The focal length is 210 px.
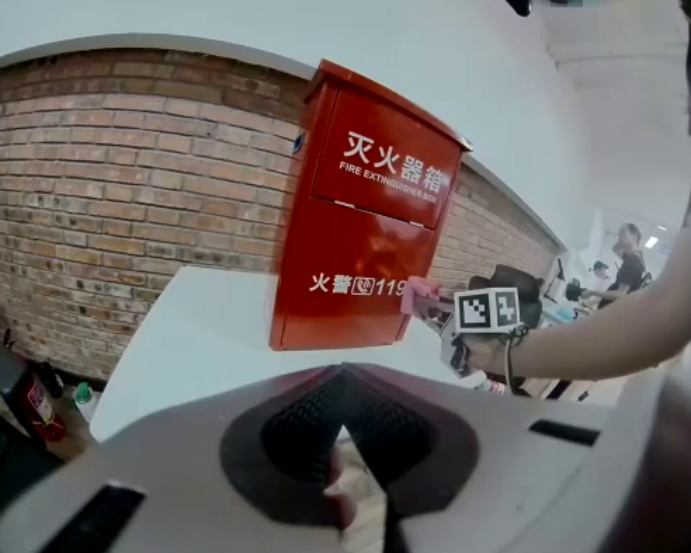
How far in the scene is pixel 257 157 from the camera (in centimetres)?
59.6

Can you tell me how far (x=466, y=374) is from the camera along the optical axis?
34.0cm

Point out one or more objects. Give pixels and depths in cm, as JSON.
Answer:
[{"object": "box", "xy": [361, 229], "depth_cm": 37.5}]

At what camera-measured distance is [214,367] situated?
1.082ft

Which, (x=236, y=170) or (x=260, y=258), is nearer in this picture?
(x=236, y=170)

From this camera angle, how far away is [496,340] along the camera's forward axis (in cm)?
28.4

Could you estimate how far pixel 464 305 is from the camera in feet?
1.022

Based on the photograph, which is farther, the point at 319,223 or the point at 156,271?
the point at 156,271

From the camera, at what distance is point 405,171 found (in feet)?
1.180

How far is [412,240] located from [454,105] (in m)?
0.704

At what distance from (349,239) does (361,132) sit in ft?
0.607

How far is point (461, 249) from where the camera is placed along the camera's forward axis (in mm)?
1171

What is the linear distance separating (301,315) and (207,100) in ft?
2.312

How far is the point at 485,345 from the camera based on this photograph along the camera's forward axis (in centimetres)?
29.9

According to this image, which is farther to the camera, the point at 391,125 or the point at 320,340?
the point at 320,340

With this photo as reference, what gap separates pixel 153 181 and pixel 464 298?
873 mm

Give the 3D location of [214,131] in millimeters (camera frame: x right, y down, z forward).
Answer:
(-408, -448, 507)

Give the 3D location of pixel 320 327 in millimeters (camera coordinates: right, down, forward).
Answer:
(-49, 104, 425)
